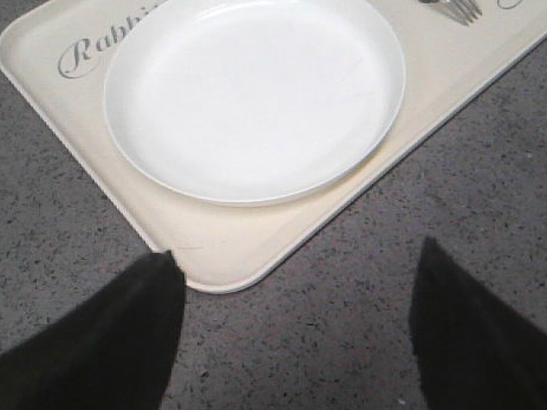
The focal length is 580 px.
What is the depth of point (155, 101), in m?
0.369
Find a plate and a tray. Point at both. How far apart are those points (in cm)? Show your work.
Plate: pixel (258, 84), depth: about 37.0 cm
Tray: pixel (53, 52), depth: about 40.2 cm
Gap across the image: about 14.5 cm
Depth gap = 40.2 - 37.0 = 3.2 cm
Distance = sqrt(gap across the image^2 + depth gap^2) = sqrt(14.5^2 + 3.2^2) = 14.8 cm
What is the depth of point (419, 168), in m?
0.330
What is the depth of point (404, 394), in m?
0.264
